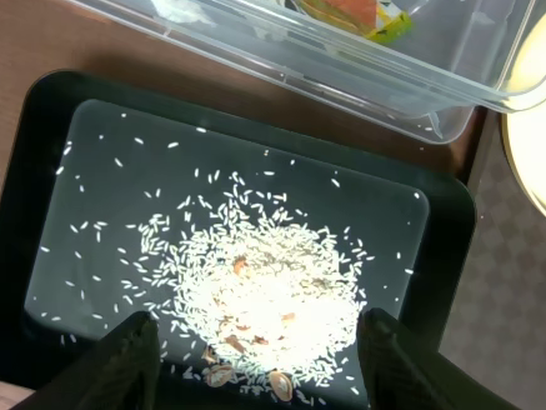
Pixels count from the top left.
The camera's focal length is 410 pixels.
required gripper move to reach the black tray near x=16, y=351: left 0.154 meters, down 0.138 meters, forward 0.117 meters
